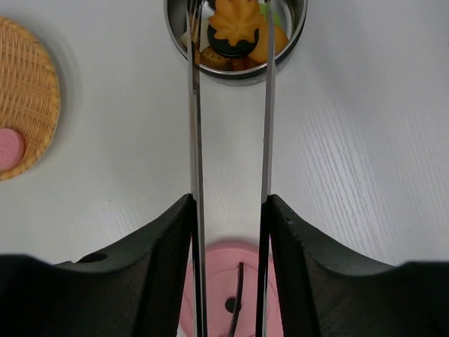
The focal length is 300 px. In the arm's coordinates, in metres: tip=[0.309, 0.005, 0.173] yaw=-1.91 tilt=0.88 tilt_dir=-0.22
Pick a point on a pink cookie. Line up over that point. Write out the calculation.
Pink cookie: at (8, 141)
Where the gripper would land: (251, 177)
Offset right in the image ≈ -0.258 m
Offset up in the image ≈ 0.033 m
Image right, in the arm's axes = (cos(yaw), sin(yaw)) = (cos(-1.91), sin(-1.91)) = (-0.333, -0.943)
Image up, in the arm's axes = (-sin(yaw), cos(yaw)) = (0.943, -0.333)
Move = offset right × image right + offset up × image up = -0.258 × (-0.333, -0.943) + 0.033 × (0.943, -0.333) = (0.117, 0.232) m
Target = tip + move = (0.309, 0.005) + (0.117, 0.232) = (0.426, 0.237) m
Length of the move = √(0.117² + 0.232²) = 0.260 m
Already lined up (within 0.02 m)? 0.260 ≥ 0.02, so no
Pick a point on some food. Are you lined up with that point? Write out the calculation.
Food: at (238, 17)
Where the gripper would land: (251, 177)
Offset right in the image ≈ -0.009 m
Offset up in the image ≈ 0.140 m
Image right, in the arm's axes = (cos(yaw), sin(yaw)) = (cos(-1.91), sin(-1.91)) = (-0.333, -0.943)
Image up, in the arm's axes = (-sin(yaw), cos(yaw)) = (0.943, -0.333)
Move = offset right × image right + offset up × image up = -0.009 × (-0.333, -0.943) + 0.140 × (0.943, -0.333) = (0.135, -0.038) m
Target = tip + move = (0.309, 0.005) + (0.135, -0.038) = (0.444, -0.033) m
Length of the move = √(0.135² + (-0.038)²) = 0.140 m
Lined up (within 0.02 m)? 0.140 ≥ 0.02, so no
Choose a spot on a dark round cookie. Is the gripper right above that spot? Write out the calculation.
Dark round cookie: at (220, 45)
Where the gripper would land: (251, 177)
Offset right in the image ≈ -0.024 m
Offset up in the image ≈ 0.117 m
Image right, in the arm's axes = (cos(yaw), sin(yaw)) = (cos(-1.91), sin(-1.91)) = (-0.333, -0.943)
Image up, in the arm's axes = (-sin(yaw), cos(yaw)) = (0.943, -0.333)
Move = offset right × image right + offset up × image up = -0.024 × (-0.333, -0.943) + 0.117 × (0.943, -0.333) = (0.118, -0.016) m
Target = tip + move = (0.309, 0.005) + (0.118, -0.016) = (0.427, -0.011) m
Length of the move = √(0.118² + (-0.016)²) = 0.119 m
Lined up (within 0.02 m)? 0.119 ≥ 0.02, so no
